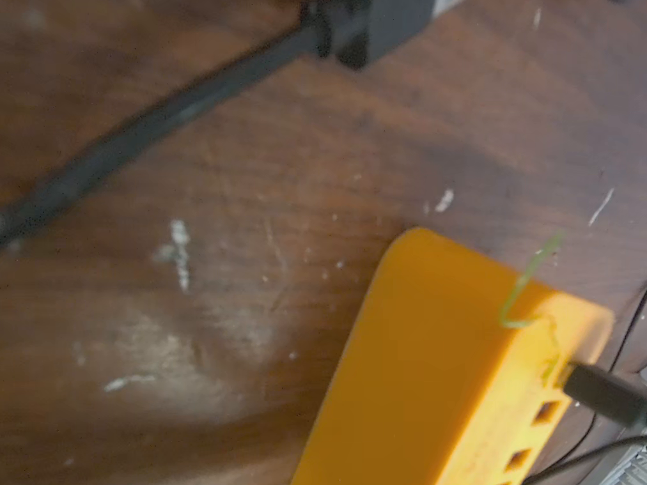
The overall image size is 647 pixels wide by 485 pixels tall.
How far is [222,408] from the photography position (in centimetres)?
7.5

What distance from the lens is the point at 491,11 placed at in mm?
81

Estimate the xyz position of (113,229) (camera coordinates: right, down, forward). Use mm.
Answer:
(-27, -1, 54)

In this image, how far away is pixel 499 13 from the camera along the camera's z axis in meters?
0.083

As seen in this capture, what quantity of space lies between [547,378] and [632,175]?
0.317ft

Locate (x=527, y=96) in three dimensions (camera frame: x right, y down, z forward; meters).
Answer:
(0.042, -0.027, 0.097)

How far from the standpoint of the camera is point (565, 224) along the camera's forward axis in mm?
134

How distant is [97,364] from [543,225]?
11.7 centimetres

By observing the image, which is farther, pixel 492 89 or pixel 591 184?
pixel 591 184

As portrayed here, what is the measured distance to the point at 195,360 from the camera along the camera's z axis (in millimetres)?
68

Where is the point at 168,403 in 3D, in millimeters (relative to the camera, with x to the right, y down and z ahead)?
(-26, 25, 68)

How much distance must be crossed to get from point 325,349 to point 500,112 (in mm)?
57

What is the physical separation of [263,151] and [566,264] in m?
0.125

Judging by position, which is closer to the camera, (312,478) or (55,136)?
(55,136)

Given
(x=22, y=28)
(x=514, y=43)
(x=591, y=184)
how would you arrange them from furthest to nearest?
(x=591, y=184)
(x=514, y=43)
(x=22, y=28)

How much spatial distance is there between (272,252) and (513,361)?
4.5 cm

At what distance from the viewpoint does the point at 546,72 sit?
0.099m

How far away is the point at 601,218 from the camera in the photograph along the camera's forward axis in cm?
14.9

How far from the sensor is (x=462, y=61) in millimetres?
81

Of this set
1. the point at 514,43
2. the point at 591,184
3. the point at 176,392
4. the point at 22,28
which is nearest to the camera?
the point at 22,28

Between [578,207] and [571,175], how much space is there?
16 millimetres

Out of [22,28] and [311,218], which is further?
[311,218]

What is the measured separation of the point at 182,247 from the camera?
61mm
